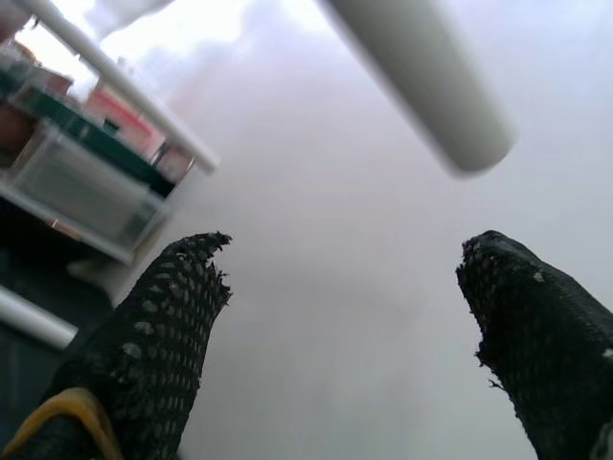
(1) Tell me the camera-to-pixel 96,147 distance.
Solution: About 77.9 cm from the camera.
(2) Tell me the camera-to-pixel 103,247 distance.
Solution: About 79.5 cm from the camera.
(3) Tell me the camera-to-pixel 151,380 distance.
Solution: About 6.1 cm from the camera.
